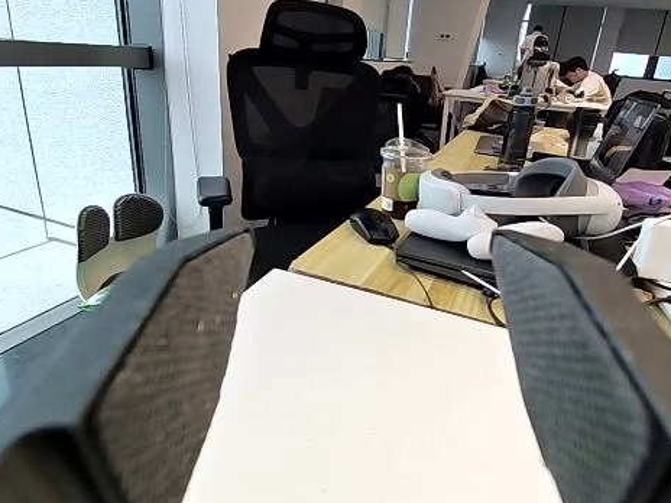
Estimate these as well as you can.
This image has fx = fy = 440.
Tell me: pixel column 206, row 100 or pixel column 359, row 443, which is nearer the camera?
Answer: Pixel column 359, row 443
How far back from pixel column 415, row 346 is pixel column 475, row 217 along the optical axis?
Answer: 16.7 centimeters
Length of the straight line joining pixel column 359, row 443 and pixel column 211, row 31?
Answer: 142.6 centimeters
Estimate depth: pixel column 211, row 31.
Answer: 140.4 centimeters
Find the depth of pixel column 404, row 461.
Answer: 31.4 centimeters
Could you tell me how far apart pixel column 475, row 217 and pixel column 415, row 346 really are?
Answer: 24.9 centimeters
